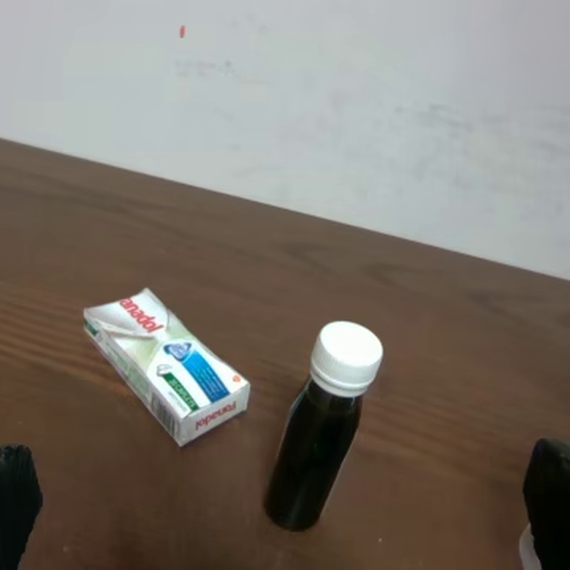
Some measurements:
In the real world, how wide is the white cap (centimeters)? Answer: 2.9
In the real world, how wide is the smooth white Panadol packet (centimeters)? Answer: 4.8
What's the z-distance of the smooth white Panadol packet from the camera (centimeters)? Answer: 29.5
